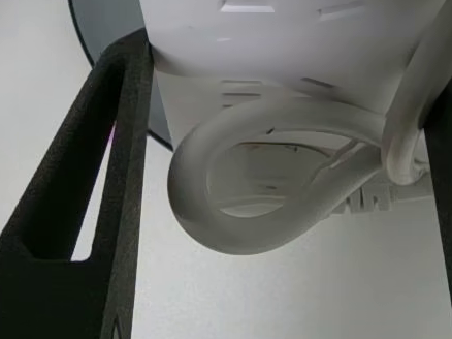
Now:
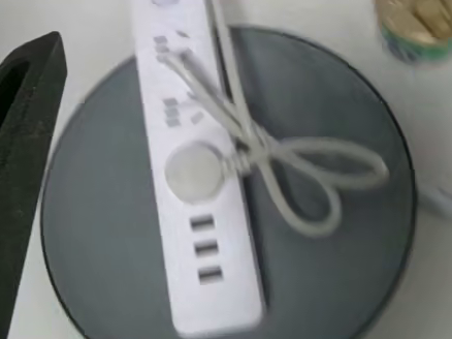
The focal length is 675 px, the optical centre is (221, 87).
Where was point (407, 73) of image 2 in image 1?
out of view
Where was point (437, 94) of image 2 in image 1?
out of view
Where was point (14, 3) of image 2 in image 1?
out of view
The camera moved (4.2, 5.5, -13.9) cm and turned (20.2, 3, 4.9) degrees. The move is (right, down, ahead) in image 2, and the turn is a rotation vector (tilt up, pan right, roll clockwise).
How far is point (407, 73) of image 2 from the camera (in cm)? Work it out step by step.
In image 1: out of view, so can't triangulate
Depth by eye ≈ 45.7 cm
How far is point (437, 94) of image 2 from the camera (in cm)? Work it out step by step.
In image 1: out of view, so can't triangulate
Depth by eye ≈ 44.7 cm
